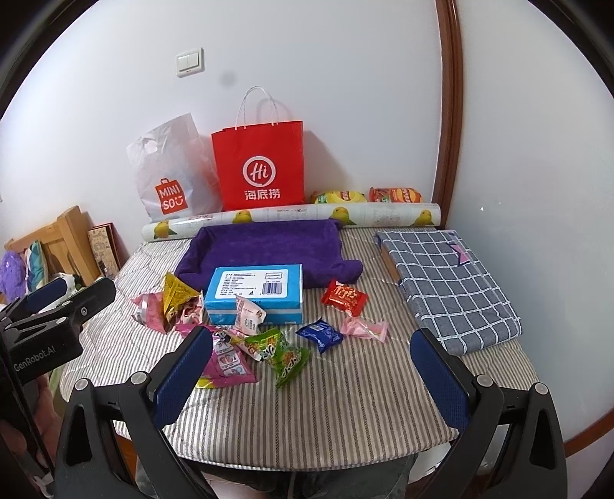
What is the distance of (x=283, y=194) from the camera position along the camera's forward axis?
604 millimetres

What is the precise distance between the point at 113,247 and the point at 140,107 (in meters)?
0.571

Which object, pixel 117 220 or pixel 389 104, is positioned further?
pixel 117 220

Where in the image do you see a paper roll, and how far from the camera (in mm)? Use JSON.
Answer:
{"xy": [291, 217], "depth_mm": 588}

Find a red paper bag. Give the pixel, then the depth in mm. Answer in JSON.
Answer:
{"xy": [261, 168], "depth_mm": 556}

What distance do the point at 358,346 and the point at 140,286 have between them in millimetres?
488

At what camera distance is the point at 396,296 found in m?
0.423

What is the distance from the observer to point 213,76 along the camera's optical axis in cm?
48.4

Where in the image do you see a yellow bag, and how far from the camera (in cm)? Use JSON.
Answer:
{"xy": [175, 295], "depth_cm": 36.0}

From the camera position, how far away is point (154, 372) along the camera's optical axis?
6.5 cm

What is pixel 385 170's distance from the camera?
701 millimetres

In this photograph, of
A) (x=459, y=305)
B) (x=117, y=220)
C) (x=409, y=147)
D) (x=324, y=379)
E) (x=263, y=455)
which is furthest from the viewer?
(x=117, y=220)

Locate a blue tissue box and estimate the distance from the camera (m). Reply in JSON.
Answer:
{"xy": [255, 298], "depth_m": 0.344}

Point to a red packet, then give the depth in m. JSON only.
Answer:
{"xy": [343, 298], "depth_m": 0.395}

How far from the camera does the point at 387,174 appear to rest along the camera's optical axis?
709 millimetres

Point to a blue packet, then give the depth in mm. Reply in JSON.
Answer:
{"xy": [320, 334], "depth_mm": 336}

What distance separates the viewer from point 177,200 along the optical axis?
0.559 metres

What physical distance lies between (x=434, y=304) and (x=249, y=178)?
1.687ft

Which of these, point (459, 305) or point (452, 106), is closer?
point (459, 305)

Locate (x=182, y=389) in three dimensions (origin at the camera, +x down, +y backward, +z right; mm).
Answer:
(49, -72, -50)

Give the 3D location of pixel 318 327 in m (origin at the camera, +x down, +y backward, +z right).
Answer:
(0.102, -0.357, 0.009)

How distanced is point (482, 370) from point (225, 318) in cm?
42.8

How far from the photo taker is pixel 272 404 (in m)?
0.265
